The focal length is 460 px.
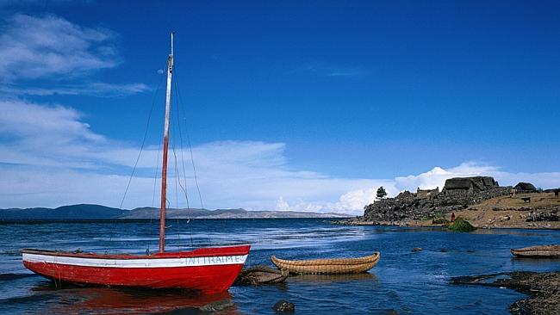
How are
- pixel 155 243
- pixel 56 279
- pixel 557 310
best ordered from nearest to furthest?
pixel 557 310, pixel 56 279, pixel 155 243

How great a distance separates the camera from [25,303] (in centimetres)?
2381

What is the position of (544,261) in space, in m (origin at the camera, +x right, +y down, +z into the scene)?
(20.30, 7.98, 35.44)

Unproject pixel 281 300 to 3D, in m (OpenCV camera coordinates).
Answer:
(0.06, 6.82, 21.91)

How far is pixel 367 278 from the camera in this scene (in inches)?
1211

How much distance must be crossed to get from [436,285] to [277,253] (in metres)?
25.0

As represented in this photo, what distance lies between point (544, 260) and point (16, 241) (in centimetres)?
7113

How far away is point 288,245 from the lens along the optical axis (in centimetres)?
6331

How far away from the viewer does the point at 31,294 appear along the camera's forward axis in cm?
2602

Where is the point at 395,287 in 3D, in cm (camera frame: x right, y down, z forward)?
(680, 766, 2706)

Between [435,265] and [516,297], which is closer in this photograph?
[516,297]

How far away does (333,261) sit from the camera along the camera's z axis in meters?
31.9

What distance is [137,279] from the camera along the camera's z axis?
24250mm

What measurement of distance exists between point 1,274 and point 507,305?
3375 centimetres

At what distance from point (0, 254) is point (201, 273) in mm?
36725

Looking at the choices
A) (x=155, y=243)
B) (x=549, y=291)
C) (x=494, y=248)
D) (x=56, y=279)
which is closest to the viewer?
(x=549, y=291)

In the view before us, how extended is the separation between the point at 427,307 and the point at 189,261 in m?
11.8

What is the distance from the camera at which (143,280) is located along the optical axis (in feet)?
79.4

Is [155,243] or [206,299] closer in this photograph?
[206,299]

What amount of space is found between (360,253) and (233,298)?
2743 cm

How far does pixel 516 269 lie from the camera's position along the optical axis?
31.7 meters

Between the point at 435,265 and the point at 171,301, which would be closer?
the point at 171,301

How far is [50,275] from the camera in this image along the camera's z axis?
88.9 feet
